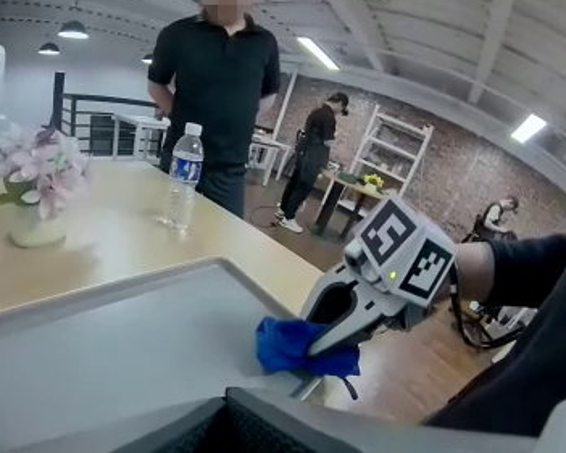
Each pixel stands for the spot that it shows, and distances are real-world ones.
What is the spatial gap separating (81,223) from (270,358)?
1.507 ft

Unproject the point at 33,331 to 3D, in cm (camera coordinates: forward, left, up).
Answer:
(16.3, 27.4, -10.9)

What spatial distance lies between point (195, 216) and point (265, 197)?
126.69 inches

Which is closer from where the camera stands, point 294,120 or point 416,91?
point 416,91

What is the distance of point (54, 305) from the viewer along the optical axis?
7.86 inches

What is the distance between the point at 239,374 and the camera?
0.804ft

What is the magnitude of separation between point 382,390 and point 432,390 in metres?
0.51

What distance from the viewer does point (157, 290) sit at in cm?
30.8

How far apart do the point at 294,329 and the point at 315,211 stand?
12.239 ft

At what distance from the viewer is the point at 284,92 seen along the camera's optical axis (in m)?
5.29

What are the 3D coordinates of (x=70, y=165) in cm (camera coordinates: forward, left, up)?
(29.4, 32.5, 11.3)

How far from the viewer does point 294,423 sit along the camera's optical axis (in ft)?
0.21

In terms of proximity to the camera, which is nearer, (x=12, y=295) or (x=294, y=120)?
(x=12, y=295)

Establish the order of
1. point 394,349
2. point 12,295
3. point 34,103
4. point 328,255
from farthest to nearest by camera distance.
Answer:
1. point 34,103
2. point 328,255
3. point 394,349
4. point 12,295

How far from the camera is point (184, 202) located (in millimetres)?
504

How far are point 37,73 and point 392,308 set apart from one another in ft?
20.56

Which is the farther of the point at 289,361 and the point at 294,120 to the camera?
the point at 294,120

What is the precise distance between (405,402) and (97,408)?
67.18 inches

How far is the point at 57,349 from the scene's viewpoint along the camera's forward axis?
0.540 feet

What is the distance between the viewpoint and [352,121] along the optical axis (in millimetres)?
4691

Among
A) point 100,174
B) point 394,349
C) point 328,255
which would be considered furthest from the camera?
point 328,255

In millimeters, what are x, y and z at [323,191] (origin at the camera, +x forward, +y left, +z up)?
(4651, -748, 659)

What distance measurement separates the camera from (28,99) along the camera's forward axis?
2.90 meters
